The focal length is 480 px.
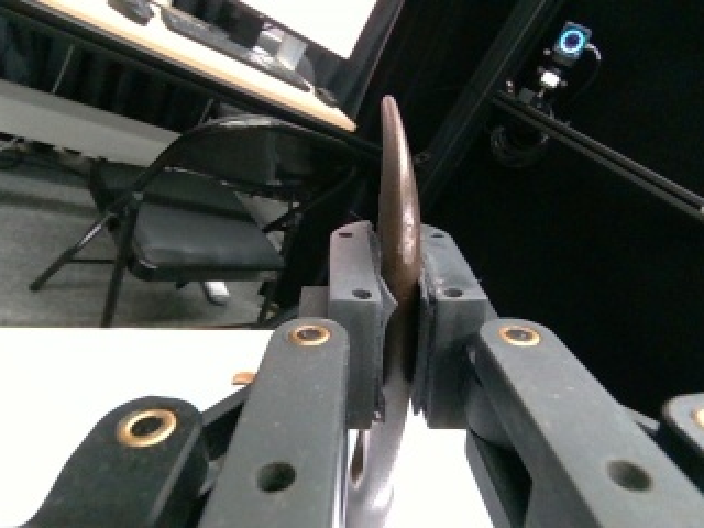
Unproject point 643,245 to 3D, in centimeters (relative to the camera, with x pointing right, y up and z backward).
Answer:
(63.1, 4.0, -102.0)

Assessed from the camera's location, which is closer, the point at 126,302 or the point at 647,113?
the point at 647,113

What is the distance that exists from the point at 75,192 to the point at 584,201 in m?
1.687

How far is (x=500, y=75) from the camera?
1216 millimetres

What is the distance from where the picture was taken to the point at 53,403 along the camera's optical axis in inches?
13.53

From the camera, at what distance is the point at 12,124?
133.4 centimetres

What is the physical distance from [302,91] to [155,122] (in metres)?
0.588

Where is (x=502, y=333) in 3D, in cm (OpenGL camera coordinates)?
(2.4, -1.1, -7.5)

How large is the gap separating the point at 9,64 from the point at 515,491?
183.4 cm

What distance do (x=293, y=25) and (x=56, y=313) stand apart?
1.000 metres

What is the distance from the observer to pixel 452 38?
1194mm

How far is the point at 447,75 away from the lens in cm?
125.8

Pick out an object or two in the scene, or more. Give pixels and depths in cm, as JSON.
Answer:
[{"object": "spatula", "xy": [397, 207], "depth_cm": 9.2}]

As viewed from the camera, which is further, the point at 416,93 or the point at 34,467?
the point at 416,93

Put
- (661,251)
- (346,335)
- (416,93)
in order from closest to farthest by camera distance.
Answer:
1. (346,335)
2. (661,251)
3. (416,93)

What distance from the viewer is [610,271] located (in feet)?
3.511

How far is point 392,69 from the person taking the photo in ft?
4.056

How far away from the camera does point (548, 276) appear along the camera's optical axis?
1179 millimetres
